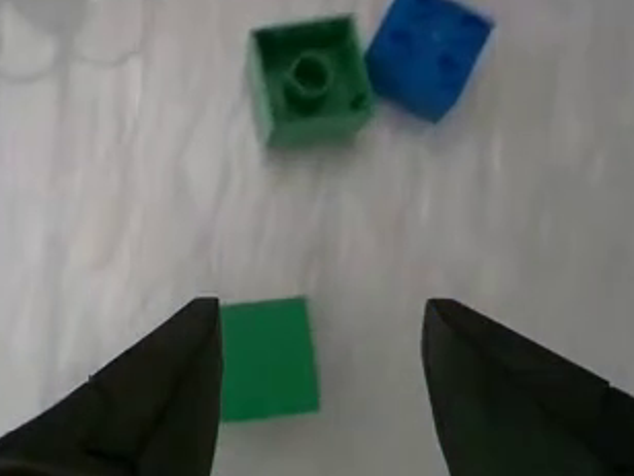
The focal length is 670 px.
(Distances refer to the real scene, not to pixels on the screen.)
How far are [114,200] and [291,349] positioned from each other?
75 millimetres

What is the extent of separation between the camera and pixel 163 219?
8.16 inches

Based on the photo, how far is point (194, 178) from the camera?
211mm

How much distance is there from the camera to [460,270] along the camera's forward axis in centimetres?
22.4

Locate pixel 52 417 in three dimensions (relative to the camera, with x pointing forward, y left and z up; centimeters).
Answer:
(6.5, 2.7, -1.8)

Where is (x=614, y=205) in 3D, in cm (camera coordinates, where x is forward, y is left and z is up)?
(23.7, -9.9, 1.1)

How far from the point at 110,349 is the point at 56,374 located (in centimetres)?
1.8

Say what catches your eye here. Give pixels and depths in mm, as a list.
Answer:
- green cube [266,359]: 179 mm

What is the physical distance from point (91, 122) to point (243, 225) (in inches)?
2.33

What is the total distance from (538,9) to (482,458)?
198 mm

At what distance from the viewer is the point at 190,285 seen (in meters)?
0.207

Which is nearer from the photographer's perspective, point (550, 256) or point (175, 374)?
point (175, 374)

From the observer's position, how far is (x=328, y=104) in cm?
20.5

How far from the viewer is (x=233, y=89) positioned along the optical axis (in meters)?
0.217

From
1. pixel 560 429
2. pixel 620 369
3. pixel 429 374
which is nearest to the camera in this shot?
pixel 560 429

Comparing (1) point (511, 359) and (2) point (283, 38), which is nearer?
(1) point (511, 359)

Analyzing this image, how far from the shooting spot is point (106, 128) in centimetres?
20.7

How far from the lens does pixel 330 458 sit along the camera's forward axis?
20.8cm
